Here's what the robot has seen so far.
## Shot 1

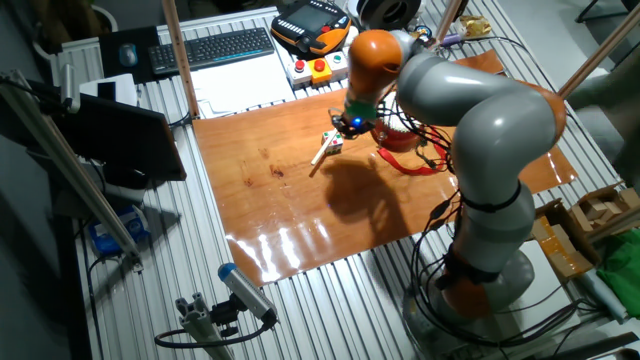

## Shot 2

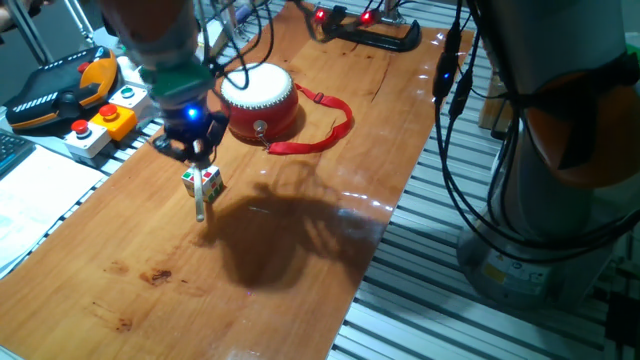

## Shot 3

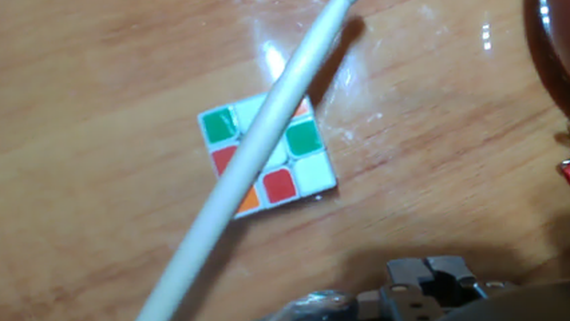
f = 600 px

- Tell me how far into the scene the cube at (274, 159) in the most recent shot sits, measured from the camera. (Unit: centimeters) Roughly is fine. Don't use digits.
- Thirty centimetres
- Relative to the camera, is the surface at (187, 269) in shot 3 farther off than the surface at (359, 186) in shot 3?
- No
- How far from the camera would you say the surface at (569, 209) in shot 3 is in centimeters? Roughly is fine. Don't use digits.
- Thirty-four centimetres
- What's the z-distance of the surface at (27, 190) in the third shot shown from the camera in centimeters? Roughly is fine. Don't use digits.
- Thirty-six centimetres
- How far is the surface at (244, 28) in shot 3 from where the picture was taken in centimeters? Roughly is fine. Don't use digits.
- Thirty-five centimetres
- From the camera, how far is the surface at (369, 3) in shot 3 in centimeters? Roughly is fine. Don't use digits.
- Thirty-five centimetres
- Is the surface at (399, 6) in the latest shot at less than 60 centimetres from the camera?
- Yes
